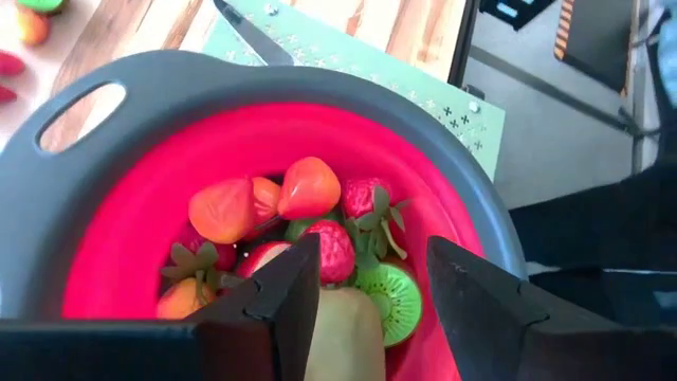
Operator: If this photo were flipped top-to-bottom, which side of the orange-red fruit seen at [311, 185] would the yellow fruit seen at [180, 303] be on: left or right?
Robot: left
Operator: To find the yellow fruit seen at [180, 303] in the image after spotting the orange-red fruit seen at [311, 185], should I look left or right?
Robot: left
